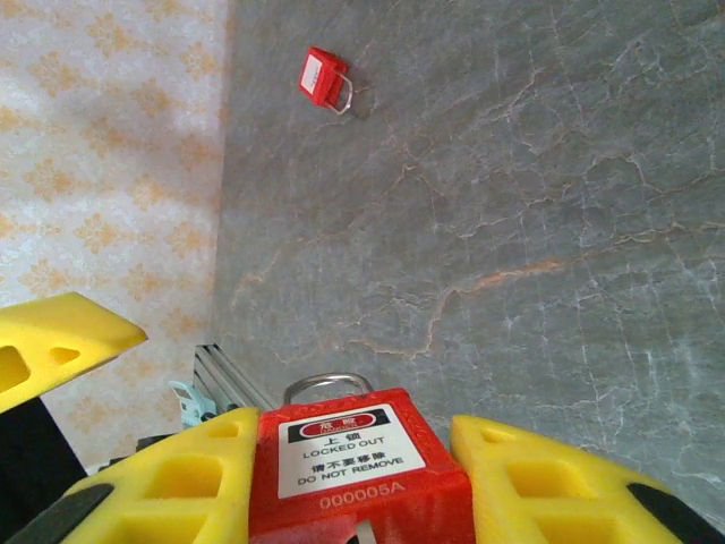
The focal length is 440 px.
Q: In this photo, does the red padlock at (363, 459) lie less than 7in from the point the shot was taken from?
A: yes
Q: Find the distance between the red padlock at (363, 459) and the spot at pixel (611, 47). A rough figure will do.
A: 8in
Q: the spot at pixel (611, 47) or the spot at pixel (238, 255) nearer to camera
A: the spot at pixel (611, 47)
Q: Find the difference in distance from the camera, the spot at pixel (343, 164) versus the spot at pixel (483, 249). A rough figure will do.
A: 5in
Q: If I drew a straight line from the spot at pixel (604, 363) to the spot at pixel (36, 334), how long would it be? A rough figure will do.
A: 8in
